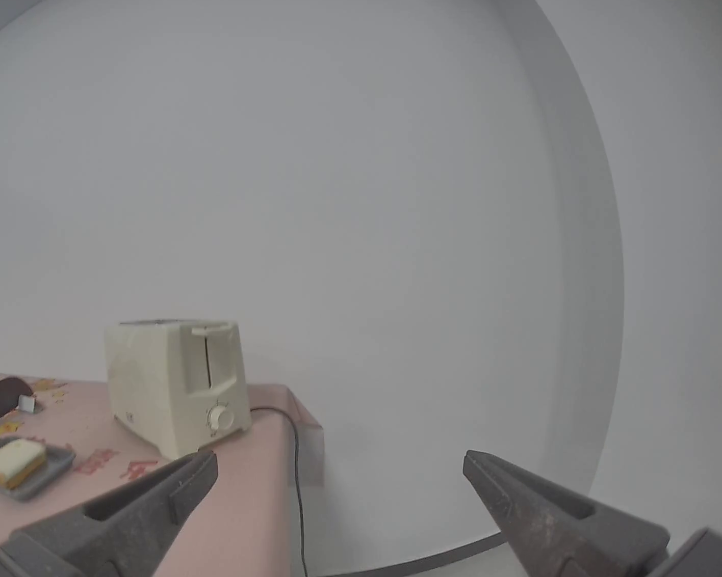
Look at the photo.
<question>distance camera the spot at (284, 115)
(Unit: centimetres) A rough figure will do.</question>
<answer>56</answer>
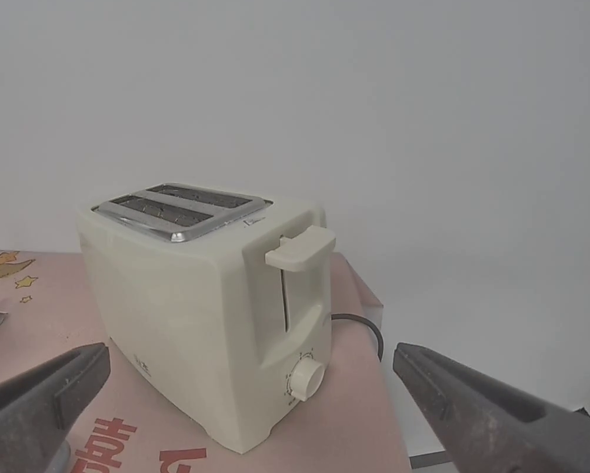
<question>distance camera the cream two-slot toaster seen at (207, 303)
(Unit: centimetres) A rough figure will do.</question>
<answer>17</answer>
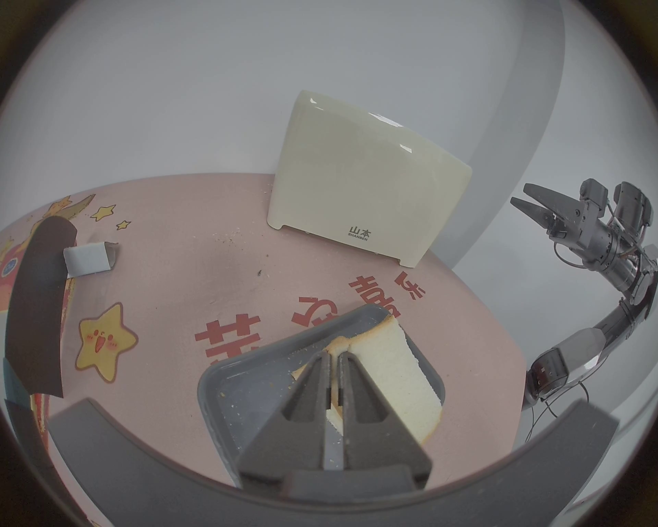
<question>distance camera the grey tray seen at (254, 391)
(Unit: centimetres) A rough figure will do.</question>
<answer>9</answer>
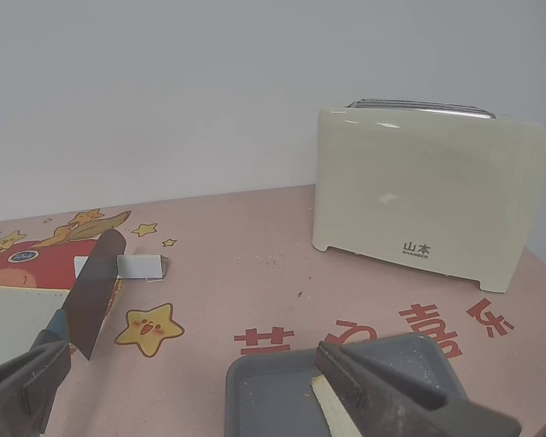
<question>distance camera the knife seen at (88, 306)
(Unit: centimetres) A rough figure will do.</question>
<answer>18</answer>
